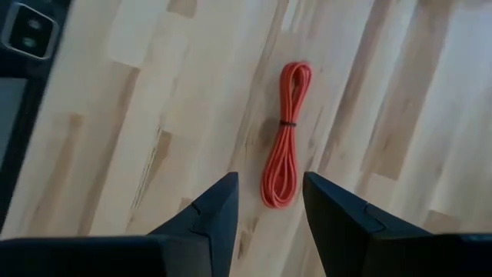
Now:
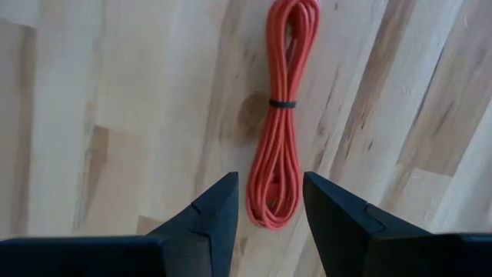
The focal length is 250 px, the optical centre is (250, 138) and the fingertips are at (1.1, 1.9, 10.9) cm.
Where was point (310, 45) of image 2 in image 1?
[306, 90]
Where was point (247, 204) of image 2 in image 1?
[261, 190]
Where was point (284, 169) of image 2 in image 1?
[287, 166]
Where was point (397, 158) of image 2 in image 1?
[360, 166]
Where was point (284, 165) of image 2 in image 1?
[287, 164]
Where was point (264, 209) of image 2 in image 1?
[273, 194]
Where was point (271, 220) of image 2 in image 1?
[278, 201]
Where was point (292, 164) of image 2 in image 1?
[292, 163]
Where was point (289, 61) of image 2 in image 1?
[293, 99]
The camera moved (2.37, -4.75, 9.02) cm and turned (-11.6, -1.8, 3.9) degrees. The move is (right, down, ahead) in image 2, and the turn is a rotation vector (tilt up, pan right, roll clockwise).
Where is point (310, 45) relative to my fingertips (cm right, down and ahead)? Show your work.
Same point in image 1: (306, 90)
Lens distortion: small
With the camera's turn undone = (306, 90) rotated by (11.6, 1.8, -3.9) degrees = (313, 30)
Shift in y = 30 - 45 = -15 px
Pixels from centre = 30 - 138 = -108 px
Depth = (focal length * move down - pixels from centre * move ahead) / shift = (250 * (-4.75) - (-108) * 9.02) / (-15) = (-1187.5 - (-974.16)) / (-15) = -213.34 / (-15) = 14.2 cm
Right of the camera = (x - centre x) * depth / focal length = (310 - 250) * 14.2 / 250 = 3.4 cm
Down from the camera = (y - centre y) * depth / focal length = (45 - 138) * 14.2 / 250 = -5.3 cm
From the fingertips = (right, down, depth) - fingertips = (3.4, -5.3, 14.2) - (1.1, 1.9, 10.9) = (2.3, -7.2, 3.3) cm
Between the fingers? no
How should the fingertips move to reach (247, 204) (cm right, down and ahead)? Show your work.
Same point in image 1: (261, 190)
Lens distortion: small
With the camera's turn undone = (261, 190) rotated by (11.6, 1.8, -3.9) degrees = (270, 138)
Shift in y = 138 - 204 = -66 px
Pixels from centre = 138 - 138 = 0 px
Depth = (focal length * move down - pixels from centre * move ahead) / shift = (250 * (-4.75) - 0 * 9.02) / (-66) = (-1187.5 - 0) / (-66) = -1187.5 / (-66) = 18.0 cm
Right of the camera = (x - centre x) * depth / focal length = (247 - 250) * 18.0 / 250 = -0.2 cm
Down from the camera = (y - centre y) * depth / focal length = (204 - 138) * 18.0 / 250 = 4.8 cm
From the fingertips = (right, down, depth) - fingertips = (-0.2, 4.8, 18.0) - (1.1, 1.9, 10.9) = (-1.3, 2.9, 7.1) cm
Between the fingers? no
